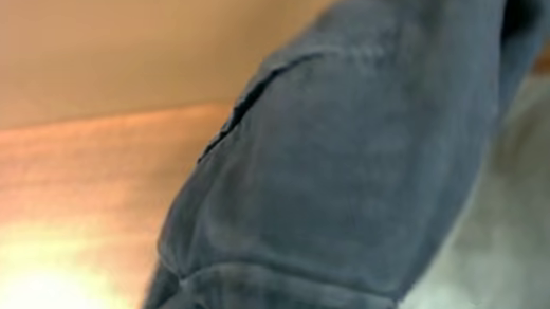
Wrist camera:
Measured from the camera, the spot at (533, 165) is 0.301 m away.
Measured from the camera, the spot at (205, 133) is 0.435 m away.
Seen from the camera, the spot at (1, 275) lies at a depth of 0.373 m.
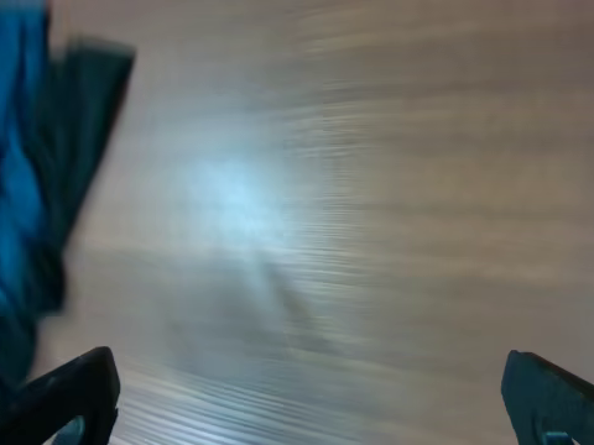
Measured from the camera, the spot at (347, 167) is 0.367 m away.
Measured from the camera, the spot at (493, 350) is 0.305 m away.
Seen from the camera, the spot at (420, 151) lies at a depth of 0.341 m.
